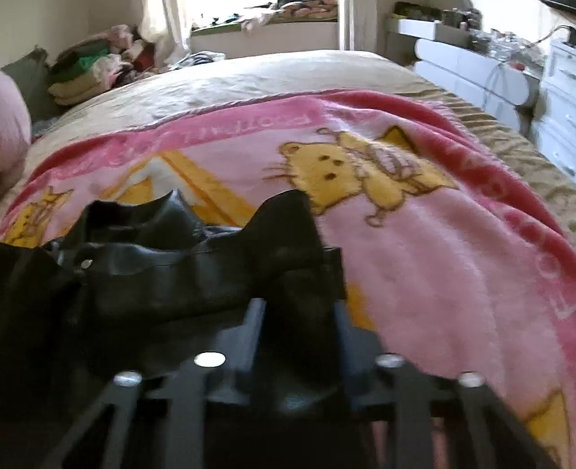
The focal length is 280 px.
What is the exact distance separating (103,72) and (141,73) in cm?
35.7

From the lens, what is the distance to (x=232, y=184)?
324 mm

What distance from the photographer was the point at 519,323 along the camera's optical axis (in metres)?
0.151

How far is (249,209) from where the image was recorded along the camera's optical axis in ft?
0.938

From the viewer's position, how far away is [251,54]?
84.88 inches

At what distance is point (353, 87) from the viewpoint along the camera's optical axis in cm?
62.6

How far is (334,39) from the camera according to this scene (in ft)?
6.843

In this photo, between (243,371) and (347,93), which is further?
(347,93)

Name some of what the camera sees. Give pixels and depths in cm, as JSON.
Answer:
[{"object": "jacket", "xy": [145, 277], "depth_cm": 16.9}]

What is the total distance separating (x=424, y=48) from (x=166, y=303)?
2.196 meters

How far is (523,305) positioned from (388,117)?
34.5 cm

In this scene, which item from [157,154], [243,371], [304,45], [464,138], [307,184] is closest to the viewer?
[243,371]

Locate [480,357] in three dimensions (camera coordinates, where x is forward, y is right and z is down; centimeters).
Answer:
(14.1, 13.2, 8.4)

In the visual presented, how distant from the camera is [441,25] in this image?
125.1cm

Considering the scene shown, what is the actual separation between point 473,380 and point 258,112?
52.8 centimetres

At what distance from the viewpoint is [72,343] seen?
14.4cm

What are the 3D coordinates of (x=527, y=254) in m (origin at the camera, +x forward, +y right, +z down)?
(0.192, 0.232, 0.018)

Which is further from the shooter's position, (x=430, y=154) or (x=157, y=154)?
(x=157, y=154)
